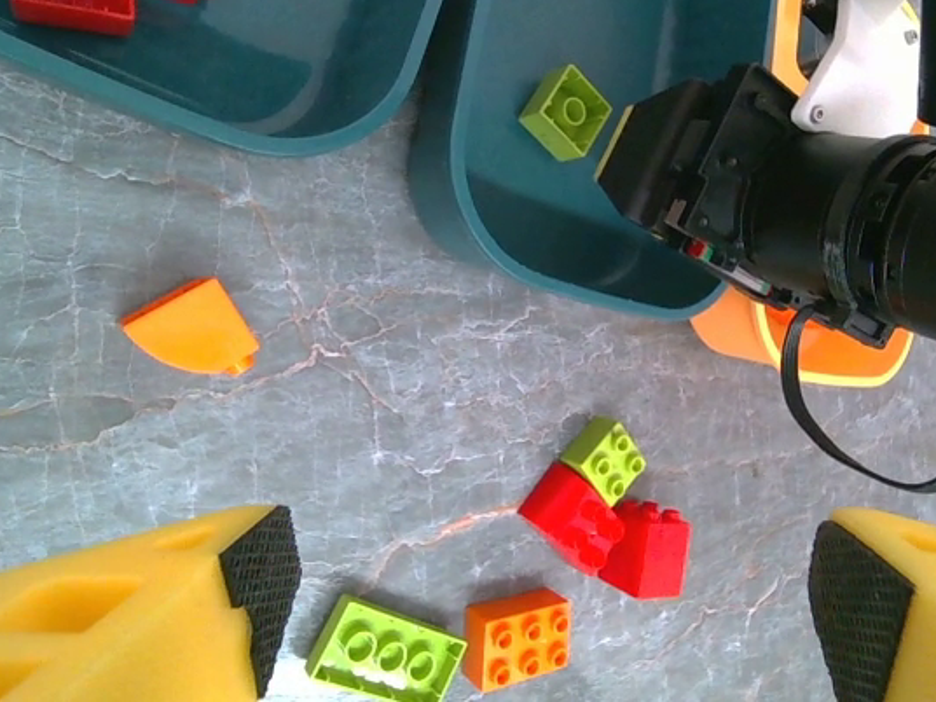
From the camera's view, relative to the orange lego seen at (194, 330), the green lego seen at (566, 116) is on the right.
Horizontal move in the image needed to bring the orange lego seen at (194, 330) to the red lego seen at (566, 510): right.
In image terms, the vertical direction the orange lego seen at (194, 330) must move to reach the red lego seen at (566, 510) is down.
toward the red lego seen at (566, 510), the camera-relative depth direction for the orange lego seen at (194, 330): farther
In this shot, the vertical image direction of the red lego seen at (566, 510) with respect to the green lego seen at (566, 116) is down.
